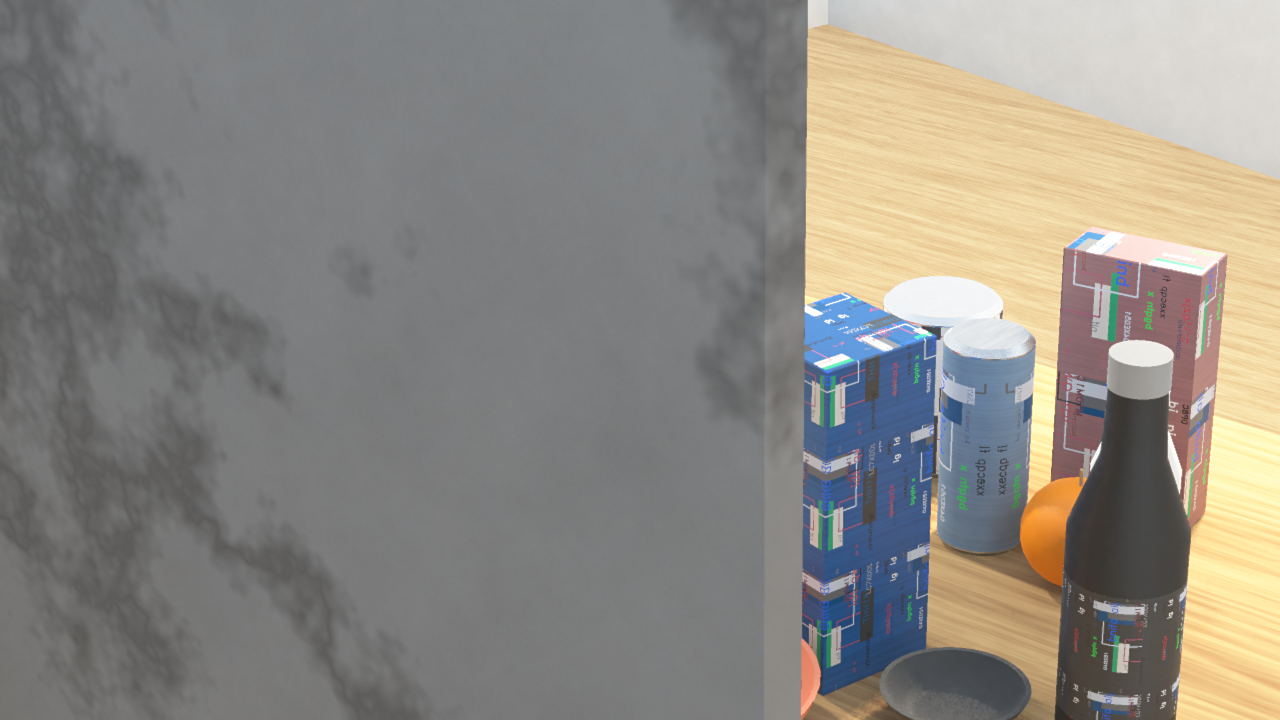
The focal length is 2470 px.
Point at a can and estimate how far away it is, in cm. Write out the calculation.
Location: (985, 435)
Edge pixels: (981, 555), (990, 318)
Span in the image = √((990 − 981)² + (555 − 318)²) = 237 px
Real span ≈ 14.0 cm
Distance from the camera = focal length × real span ÷ span in the image = 2470 × 14.0 ÷ 237 = 145.9 cm
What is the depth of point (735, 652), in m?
0.79
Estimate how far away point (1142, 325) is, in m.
1.44
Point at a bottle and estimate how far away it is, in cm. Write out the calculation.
Location: (1126, 556)
Edge pixels: (1066, 527), (1190, 536)
Span in the image = √((1190 − 1066)² + (536 − 527)²) = 124 px
Real span ≈ 5.9 cm
Distance from the camera = focal length × real span ÷ span in the image = 2470 × 5.9 ÷ 124 = 117.5 cm
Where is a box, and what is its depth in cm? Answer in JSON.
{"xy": [1146, 307], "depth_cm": 142.9}
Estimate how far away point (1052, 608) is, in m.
1.40
